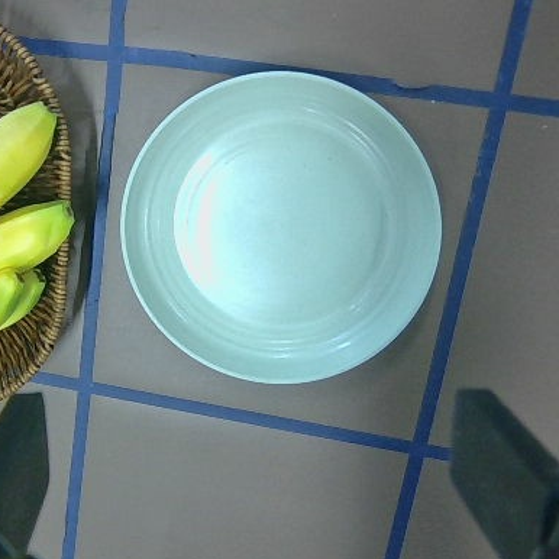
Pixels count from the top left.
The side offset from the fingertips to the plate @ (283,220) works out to 1.4in to the right.
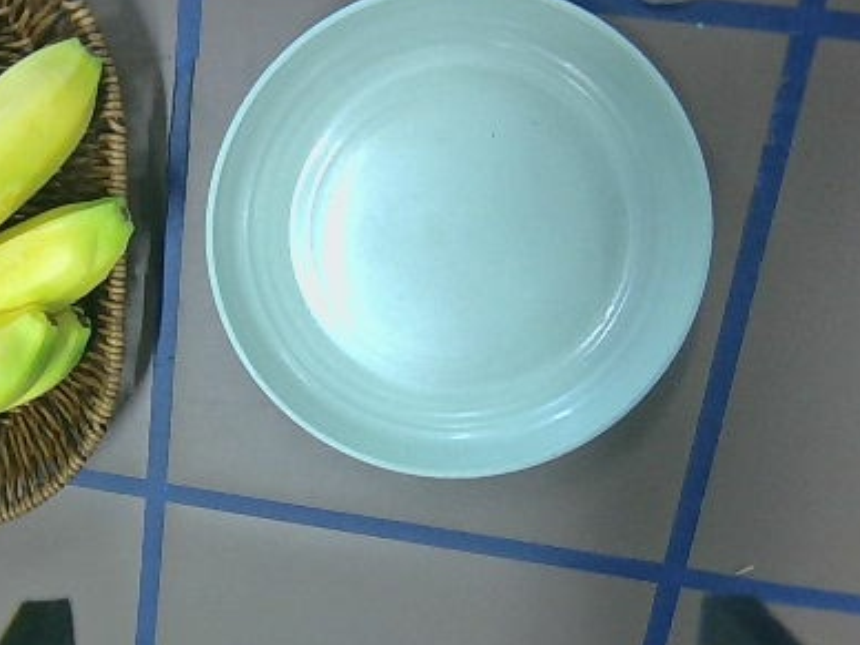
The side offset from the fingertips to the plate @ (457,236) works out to 1.7in to the right.
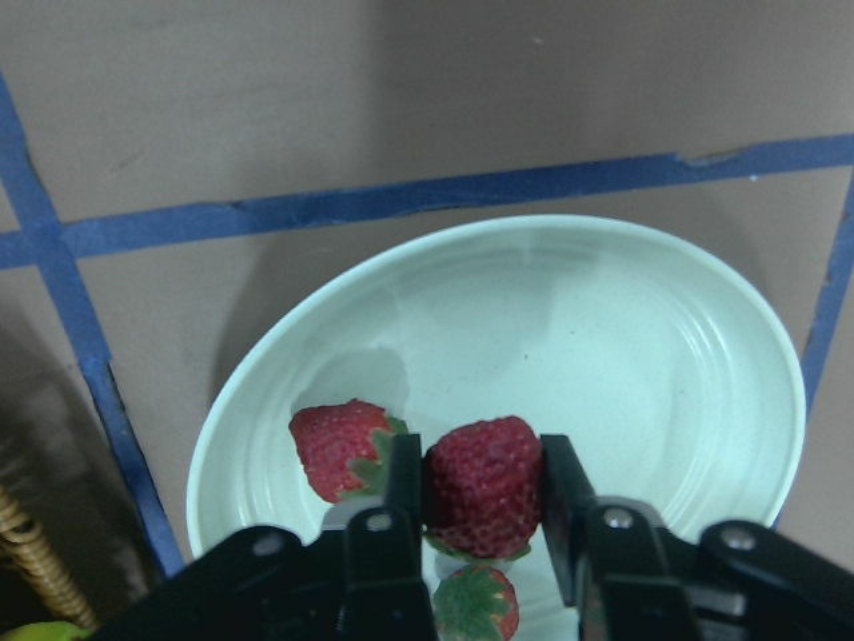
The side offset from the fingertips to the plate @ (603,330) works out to 1.5in to the right.
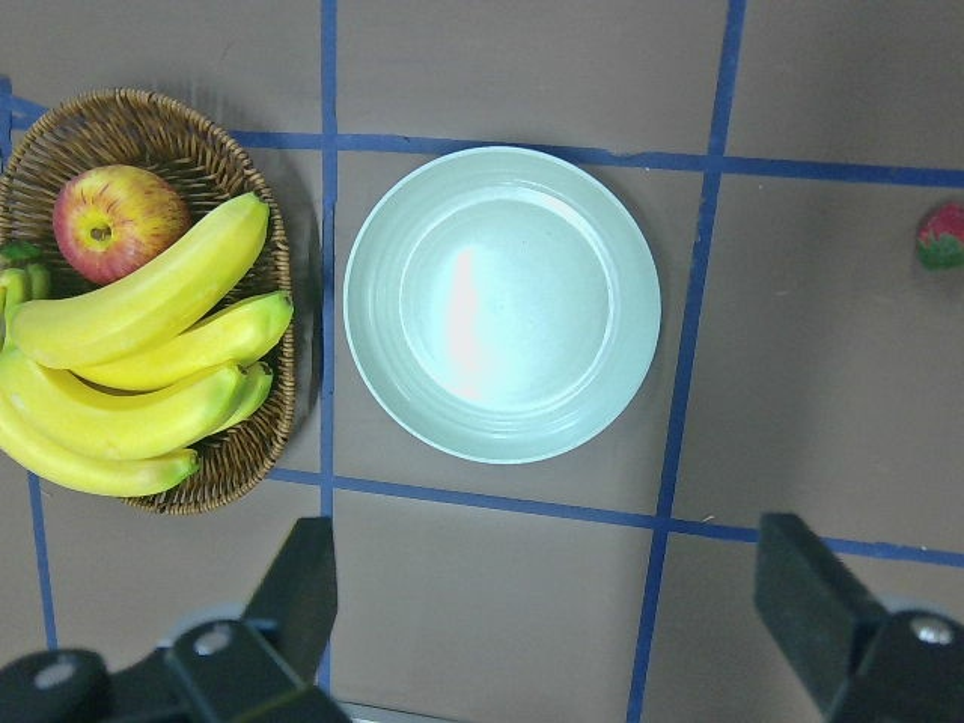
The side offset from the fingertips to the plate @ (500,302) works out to 0.6in to the left.
